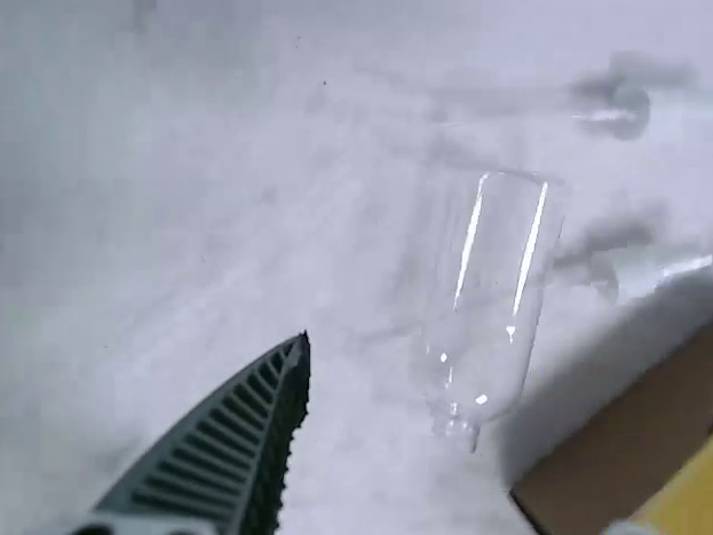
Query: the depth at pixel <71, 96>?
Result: Approx. 0.179 metres.
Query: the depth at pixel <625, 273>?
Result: Approx. 0.227 metres.
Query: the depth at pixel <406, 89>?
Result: Approx. 0.202 metres.
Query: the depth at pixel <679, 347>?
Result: Approx. 0.249 metres.
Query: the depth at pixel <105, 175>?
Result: Approx. 0.186 metres.
